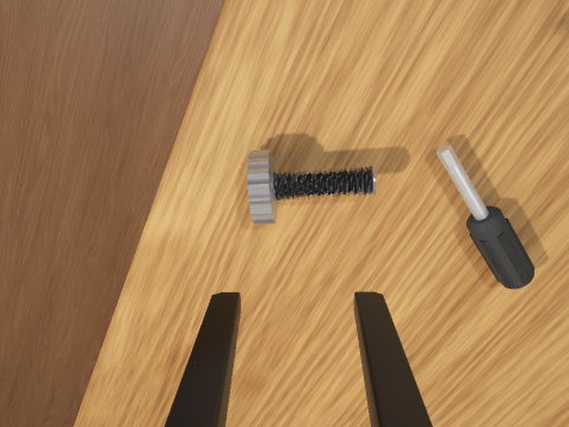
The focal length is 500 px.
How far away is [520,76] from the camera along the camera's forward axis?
239mm

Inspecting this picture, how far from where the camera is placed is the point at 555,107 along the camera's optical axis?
246 millimetres

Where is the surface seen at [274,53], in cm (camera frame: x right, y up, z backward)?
(-0.5, 7.7, -23.7)

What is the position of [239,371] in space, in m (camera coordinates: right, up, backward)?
(-0.033, -0.115, -0.362)

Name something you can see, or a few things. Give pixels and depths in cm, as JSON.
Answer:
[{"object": "screwdriver", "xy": [490, 229], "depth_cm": 26.3}, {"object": "bolt", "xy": [297, 185], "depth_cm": 24.8}]

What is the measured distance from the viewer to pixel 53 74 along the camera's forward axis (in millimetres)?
984

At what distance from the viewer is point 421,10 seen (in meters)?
0.22

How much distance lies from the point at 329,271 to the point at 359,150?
0.274 feet

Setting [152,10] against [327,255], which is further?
[152,10]

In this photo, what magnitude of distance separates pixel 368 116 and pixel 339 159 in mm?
28

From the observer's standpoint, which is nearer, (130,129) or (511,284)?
(511,284)

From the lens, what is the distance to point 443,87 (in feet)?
0.80

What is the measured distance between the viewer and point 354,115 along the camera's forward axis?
252 mm

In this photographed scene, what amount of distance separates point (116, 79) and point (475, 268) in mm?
869

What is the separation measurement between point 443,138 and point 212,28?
2.508 ft

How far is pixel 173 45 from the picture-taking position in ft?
3.10

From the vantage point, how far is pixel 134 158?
3.536ft

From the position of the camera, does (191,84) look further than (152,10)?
Yes
